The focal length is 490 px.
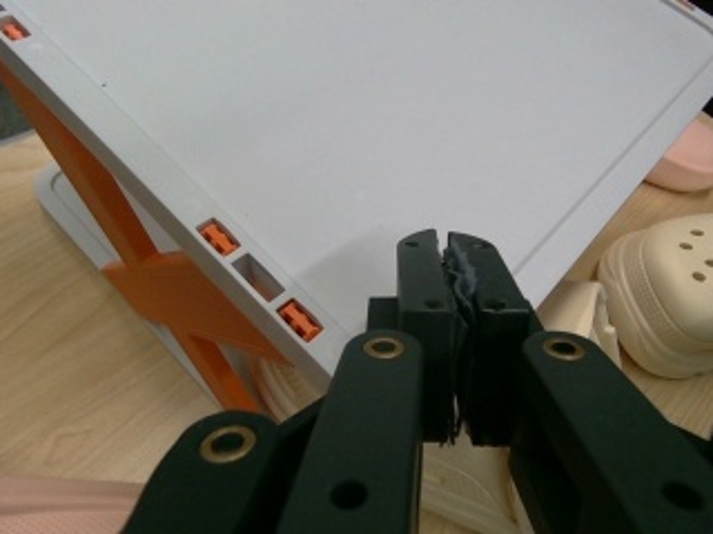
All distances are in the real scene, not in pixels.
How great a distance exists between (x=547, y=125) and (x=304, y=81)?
0.256 feet

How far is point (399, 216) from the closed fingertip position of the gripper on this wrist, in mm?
22

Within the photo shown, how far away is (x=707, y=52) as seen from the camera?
196 millimetres

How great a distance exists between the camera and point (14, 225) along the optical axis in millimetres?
292

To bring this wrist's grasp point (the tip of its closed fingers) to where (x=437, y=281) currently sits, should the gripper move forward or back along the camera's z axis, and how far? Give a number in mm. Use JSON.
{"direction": "back", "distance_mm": 27}

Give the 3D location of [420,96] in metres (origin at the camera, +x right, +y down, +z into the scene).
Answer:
(0.020, -0.053, 0.150)

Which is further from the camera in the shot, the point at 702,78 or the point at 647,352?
the point at 647,352

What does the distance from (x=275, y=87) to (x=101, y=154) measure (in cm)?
4.9

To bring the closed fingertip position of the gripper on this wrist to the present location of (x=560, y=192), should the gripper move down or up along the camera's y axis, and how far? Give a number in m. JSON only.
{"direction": "up", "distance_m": 0.024}

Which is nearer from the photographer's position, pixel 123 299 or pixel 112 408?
pixel 112 408

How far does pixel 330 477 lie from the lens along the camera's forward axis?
5.1 cm

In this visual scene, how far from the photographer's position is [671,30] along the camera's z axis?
200 millimetres

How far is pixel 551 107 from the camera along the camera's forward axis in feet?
0.52

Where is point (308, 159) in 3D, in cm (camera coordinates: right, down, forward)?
(-1.2, -2.9, 12.9)

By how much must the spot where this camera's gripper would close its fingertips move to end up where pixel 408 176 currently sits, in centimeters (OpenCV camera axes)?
(-0.4, -2.7, 2.1)

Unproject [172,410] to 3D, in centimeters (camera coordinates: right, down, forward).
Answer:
(-9.3, 7.3, 25.2)

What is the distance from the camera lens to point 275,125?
13.3 cm

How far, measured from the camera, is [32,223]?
29.5cm

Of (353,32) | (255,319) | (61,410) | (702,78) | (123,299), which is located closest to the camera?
(255,319)

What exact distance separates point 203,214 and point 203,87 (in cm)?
4.5

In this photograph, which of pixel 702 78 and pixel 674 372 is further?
pixel 674 372

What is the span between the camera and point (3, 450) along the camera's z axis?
233 mm

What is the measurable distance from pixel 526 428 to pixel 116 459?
0.23 meters

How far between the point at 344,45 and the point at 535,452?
134 millimetres

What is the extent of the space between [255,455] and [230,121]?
99 millimetres

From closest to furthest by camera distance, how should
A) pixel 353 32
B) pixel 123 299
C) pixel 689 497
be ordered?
pixel 689 497 < pixel 353 32 < pixel 123 299

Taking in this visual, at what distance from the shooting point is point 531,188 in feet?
0.45
